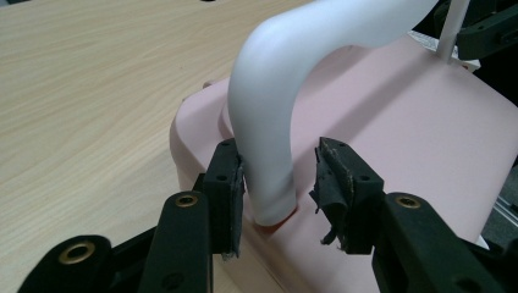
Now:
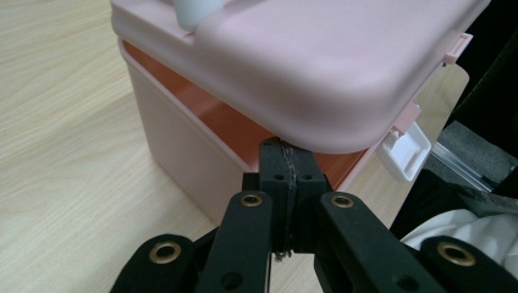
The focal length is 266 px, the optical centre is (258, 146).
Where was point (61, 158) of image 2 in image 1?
[99, 225]
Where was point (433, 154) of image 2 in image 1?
hidden
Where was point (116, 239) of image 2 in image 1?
out of view
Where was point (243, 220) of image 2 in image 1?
on the gripper
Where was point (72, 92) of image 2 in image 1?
[110, 148]
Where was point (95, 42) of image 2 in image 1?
[132, 90]
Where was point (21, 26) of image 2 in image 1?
[63, 74]
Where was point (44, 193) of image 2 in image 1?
hidden
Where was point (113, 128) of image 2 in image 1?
[149, 191]
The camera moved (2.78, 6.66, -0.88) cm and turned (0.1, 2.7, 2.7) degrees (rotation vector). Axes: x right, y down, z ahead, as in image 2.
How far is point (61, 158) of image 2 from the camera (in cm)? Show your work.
Match in image 1: (99, 225)
Lens distortion: small
Without the rotation = (99, 225) rotated by (-0.1, -2.7, -2.7) degrees = (85, 236)
Shift in y = 236 - 158 = 78 px
Pixels from centre = 236 - 146 = 90 px
Depth = (focal length · move down - pixels from centre · move ahead) / shift = (266 · 6.66 - 90 · (-0.88)) / 78 = (1771.56 - (-79.2)) / 78 = 1850.76 / 78 = 23.7 cm
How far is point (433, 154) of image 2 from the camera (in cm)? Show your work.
Match in image 1: hidden, so can't triangulate
Estimated depth ≈ 127.8 cm
